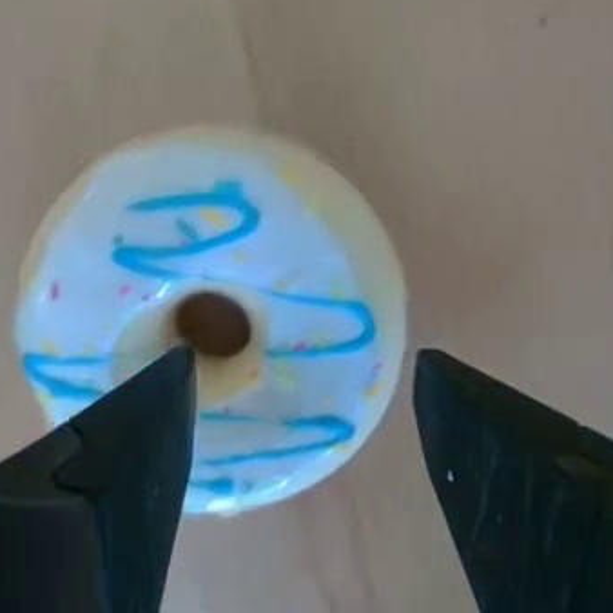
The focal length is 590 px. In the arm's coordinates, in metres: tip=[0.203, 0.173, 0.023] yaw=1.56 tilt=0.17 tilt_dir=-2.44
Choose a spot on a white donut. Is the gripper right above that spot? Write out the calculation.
White donut: pixel (211, 211)
Where the gripper would land: (315, 363)
Offset right in the image ~ -0.020 m
Offset up in the image ~ 0.031 m
Image right, in the arm's axes = (cos(yaw), sin(yaw)) = (cos(1.56), sin(1.56)) = (0.011, 1.000)
Image up, in the arm's axes = (-sin(yaw), cos(yaw)) = (-1.000, 0.011)
Move = offset right * image right + offset up * image up = -0.020 * (0.011, 1.000) + 0.031 * (-1.000, 0.011) = (-0.031, -0.020) m
Target = tip + move = (0.203, 0.173) + (-0.031, -0.020) = (0.172, 0.153) m
Distance to move = sqrt((-0.031)**2 + (-0.020)**2) = 0.037 m
Lined up (within 0.02 m)? 0.037 >= 0.02, so no
